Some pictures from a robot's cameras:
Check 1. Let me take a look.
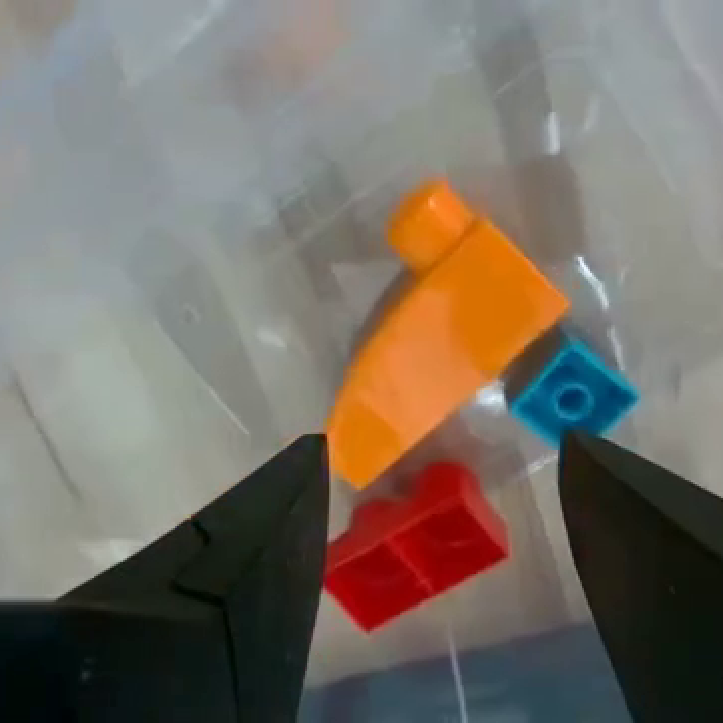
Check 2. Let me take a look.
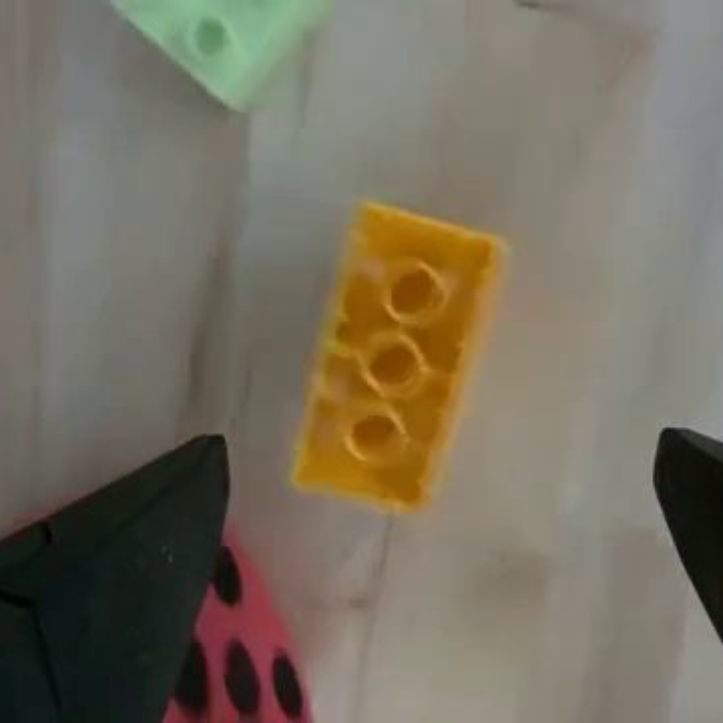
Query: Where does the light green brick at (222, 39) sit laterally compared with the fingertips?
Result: left 4.5 cm
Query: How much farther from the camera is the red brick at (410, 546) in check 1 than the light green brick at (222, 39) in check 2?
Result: 10.5 cm
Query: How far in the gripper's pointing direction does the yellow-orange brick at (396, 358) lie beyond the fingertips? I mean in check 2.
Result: 3.6 cm
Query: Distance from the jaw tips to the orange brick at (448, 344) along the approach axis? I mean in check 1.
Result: 9.9 cm
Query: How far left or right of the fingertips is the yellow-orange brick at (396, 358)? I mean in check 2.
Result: left 1.1 cm
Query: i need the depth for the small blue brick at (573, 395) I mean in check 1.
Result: 22.2 cm
